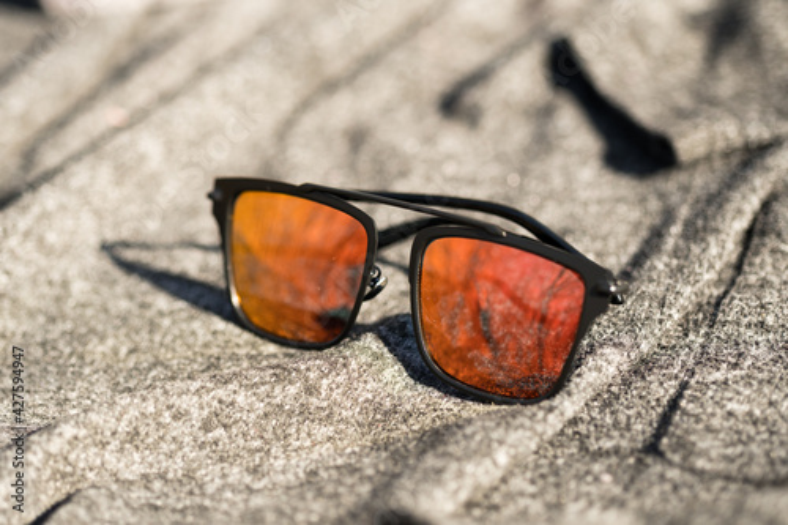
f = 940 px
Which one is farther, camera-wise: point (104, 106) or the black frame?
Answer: point (104, 106)
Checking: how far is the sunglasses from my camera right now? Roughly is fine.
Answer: 32 centimeters
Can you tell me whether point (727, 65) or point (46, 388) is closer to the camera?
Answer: point (46, 388)
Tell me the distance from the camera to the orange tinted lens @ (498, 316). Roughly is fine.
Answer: 31 centimeters
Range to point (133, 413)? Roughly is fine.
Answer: 31 centimeters
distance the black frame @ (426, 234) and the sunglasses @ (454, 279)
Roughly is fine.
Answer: 2 centimeters
